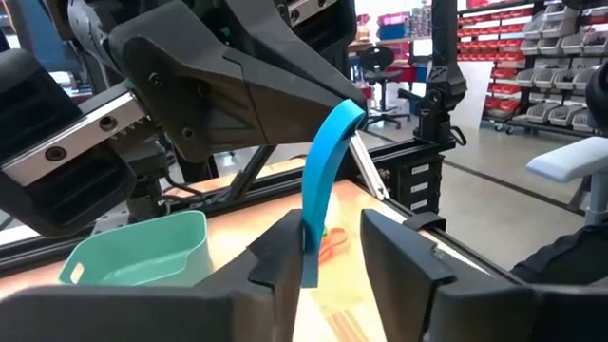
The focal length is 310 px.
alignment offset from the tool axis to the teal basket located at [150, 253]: Left by 221 mm / down by 185 mm
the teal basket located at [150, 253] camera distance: 411 mm
